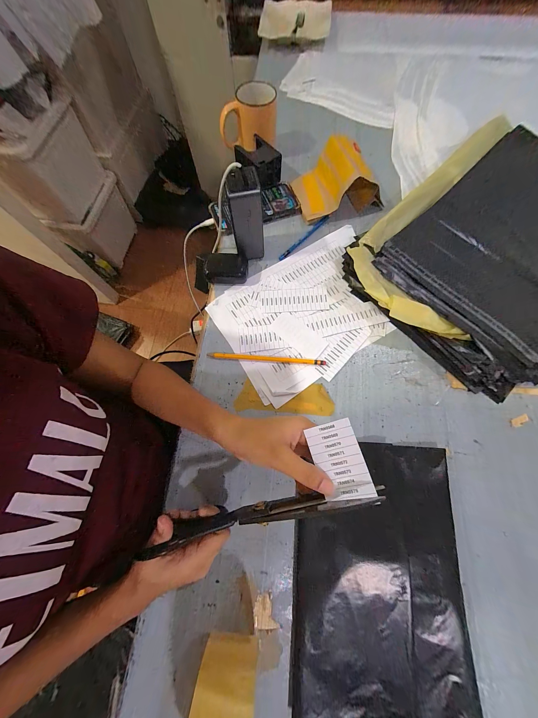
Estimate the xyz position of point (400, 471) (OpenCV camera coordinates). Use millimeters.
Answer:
(175, 150, 308)

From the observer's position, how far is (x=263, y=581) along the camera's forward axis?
0.282 metres

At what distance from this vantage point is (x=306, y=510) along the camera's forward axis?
0.684 feet

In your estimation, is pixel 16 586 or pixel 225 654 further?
pixel 225 654

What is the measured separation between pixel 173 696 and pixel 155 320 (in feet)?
4.057

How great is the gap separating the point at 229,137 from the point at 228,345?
1.702 feet

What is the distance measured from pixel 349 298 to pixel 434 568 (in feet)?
1.238

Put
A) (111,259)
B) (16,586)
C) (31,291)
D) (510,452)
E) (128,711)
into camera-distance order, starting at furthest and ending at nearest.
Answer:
(111,259)
(510,452)
(128,711)
(31,291)
(16,586)

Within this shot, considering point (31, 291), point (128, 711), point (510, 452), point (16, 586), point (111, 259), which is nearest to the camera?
point (16, 586)

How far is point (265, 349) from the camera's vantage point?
0.376 metres

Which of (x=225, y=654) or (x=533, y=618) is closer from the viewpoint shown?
(x=225, y=654)

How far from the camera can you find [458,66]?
585 millimetres

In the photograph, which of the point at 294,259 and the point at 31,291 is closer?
the point at 31,291

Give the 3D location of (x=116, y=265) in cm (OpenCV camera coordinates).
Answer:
(-85.7, -52.7, 129.8)

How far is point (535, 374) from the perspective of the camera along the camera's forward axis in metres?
0.326

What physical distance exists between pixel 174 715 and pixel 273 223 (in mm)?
698

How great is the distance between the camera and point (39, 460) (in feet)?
0.553

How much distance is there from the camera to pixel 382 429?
1.099 ft

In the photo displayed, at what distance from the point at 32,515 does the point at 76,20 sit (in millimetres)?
1650

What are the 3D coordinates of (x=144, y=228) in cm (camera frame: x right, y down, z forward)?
(-78.4, -82.3, 145.5)

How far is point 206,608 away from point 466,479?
1.205 ft

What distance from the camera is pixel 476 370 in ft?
1.090

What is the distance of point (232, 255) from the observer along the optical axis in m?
0.408
